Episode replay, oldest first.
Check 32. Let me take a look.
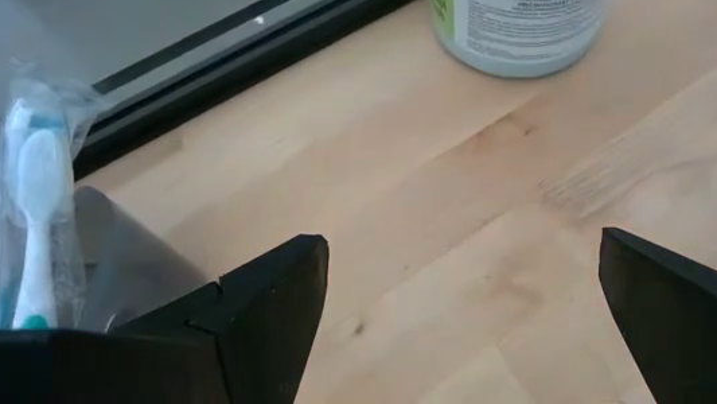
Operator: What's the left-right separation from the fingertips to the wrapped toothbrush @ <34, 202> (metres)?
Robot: 0.151 m left
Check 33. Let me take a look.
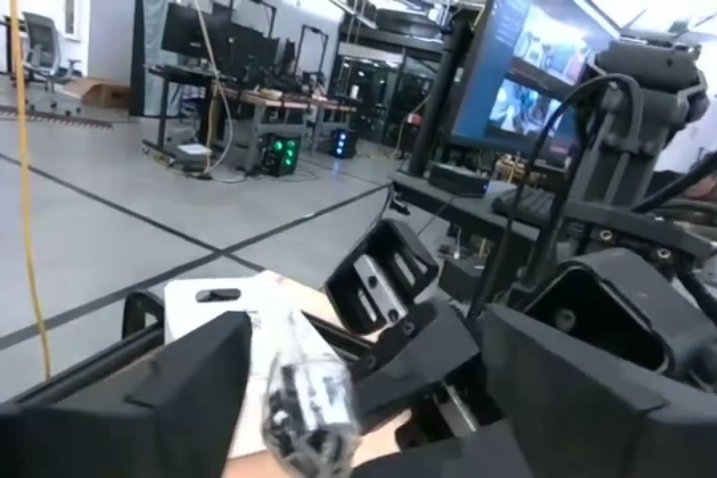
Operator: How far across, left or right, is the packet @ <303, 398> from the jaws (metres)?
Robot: 0.016 m left
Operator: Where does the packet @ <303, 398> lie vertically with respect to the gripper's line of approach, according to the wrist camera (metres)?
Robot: 0.023 m down
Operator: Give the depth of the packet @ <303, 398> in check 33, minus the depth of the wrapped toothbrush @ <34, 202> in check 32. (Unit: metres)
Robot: -0.041 m
